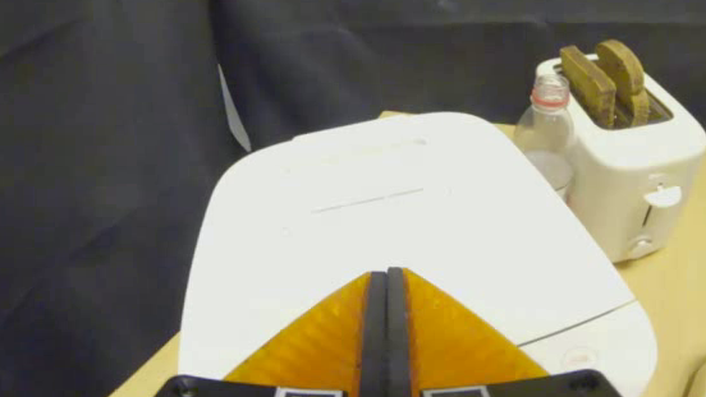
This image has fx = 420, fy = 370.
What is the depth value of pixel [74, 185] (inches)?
23.3 in.
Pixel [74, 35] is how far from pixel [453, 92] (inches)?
27.8 in.
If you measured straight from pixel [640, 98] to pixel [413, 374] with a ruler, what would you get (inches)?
15.7 in.
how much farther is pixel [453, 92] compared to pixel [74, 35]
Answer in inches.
8.6 in.
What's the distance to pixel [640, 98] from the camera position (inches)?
13.2 in.
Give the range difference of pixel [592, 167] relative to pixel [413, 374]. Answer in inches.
9.5 in.
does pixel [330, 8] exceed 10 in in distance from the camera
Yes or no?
Yes.
